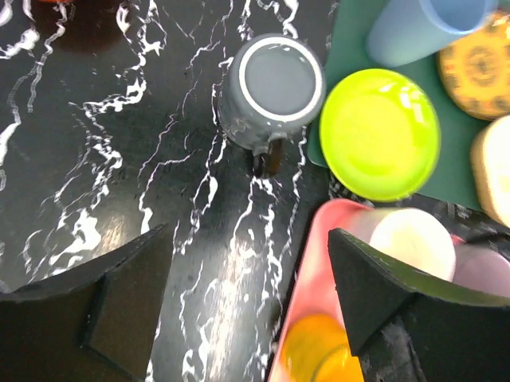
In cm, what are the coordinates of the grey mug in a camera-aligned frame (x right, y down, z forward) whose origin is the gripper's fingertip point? [1.4, -10.0, 10.5]
